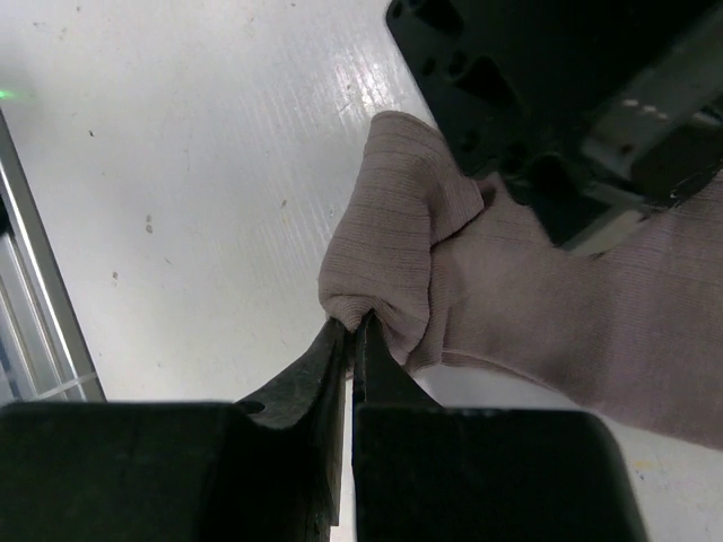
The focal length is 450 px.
Prompt: If you stretched a string from the spot at pixel (272, 311) straight to the spot at pixel (707, 189), how long would it be (cm)? Digits only.
Response: 16.6

Prompt: Depth to the spot at pixel (491, 401), please. [cm] Digits only.
Response: 16.6

Prompt: Are the camera and the spot at pixel (707, 189) separated by more than 17 centimetres? (Y/N)
Response: N

Prompt: Need depth of the spot at pixel (149, 232) from the camera. [cm] Digits only.
Response: 22.8

Prompt: How far does the camera sit from the spot at pixel (599, 390) (cm)? Digits only.
Response: 14.3

Prompt: What distance separates the spot at pixel (272, 311) from the camera (cm)? Digits only.
Response: 20.2

